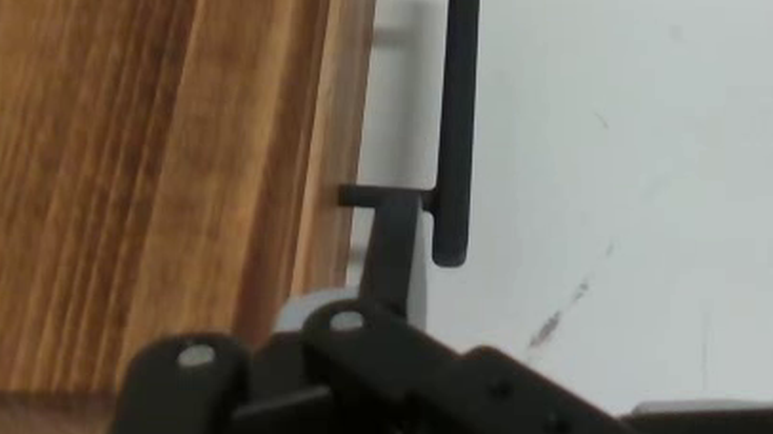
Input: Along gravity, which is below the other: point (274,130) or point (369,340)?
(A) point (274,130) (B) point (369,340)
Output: (A) point (274,130)
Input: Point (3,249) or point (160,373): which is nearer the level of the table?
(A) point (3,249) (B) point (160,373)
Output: (A) point (3,249)
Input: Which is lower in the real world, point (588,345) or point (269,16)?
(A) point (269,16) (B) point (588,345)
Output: (B) point (588,345)
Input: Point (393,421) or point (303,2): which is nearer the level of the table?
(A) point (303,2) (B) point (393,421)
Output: (A) point (303,2)
